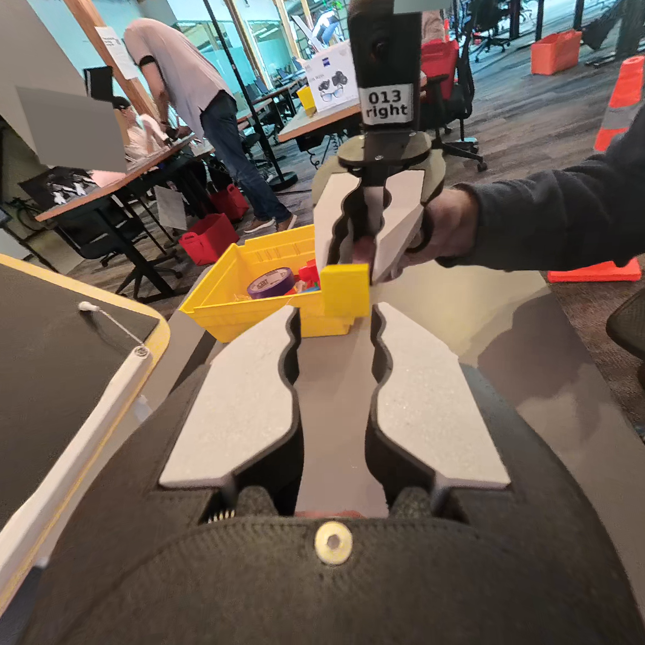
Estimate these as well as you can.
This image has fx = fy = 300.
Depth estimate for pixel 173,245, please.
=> around 3.62 metres
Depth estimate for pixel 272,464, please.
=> around 0.07 metres
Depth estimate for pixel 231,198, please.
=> around 3.31 metres
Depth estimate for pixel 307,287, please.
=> around 0.59 metres
